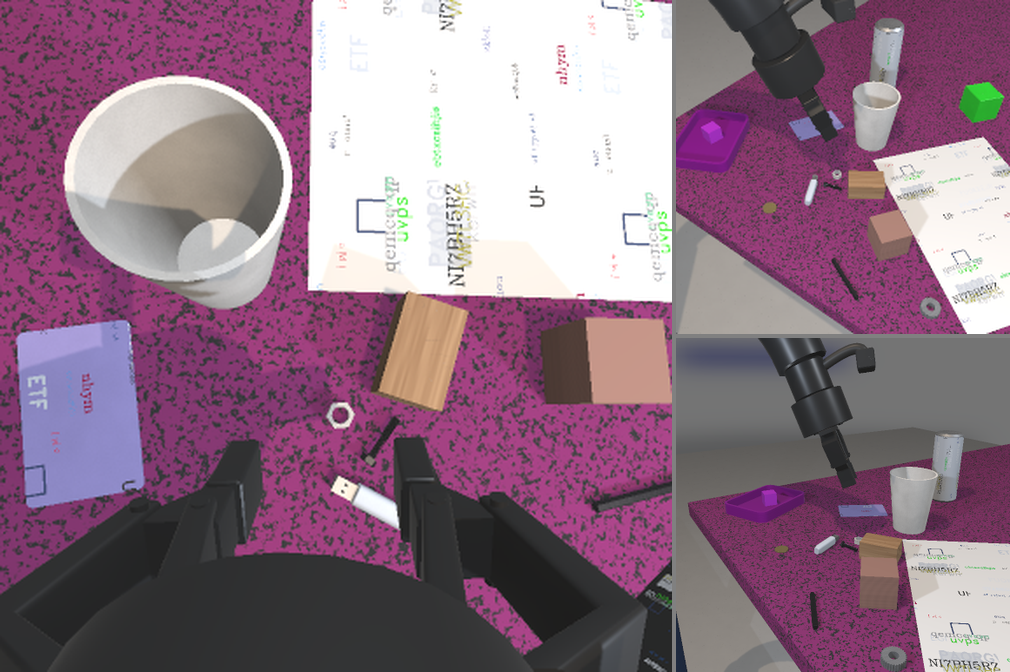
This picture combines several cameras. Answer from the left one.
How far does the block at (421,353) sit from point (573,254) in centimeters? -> 12.3
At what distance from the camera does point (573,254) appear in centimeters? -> 26.8
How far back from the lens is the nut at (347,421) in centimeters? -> 23.4
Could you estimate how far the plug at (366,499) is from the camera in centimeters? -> 22.3
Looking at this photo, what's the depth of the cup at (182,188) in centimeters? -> 21.4
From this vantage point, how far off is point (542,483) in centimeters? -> 24.5
